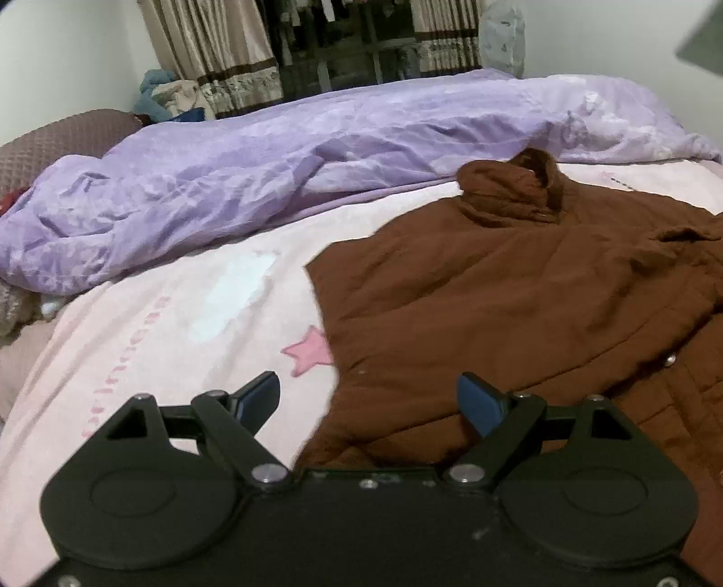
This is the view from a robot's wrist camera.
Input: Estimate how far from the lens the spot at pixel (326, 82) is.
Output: 117.2 inches
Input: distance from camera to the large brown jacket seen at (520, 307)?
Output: 8.0 inches
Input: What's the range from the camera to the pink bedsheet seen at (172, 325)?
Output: 12.9 inches
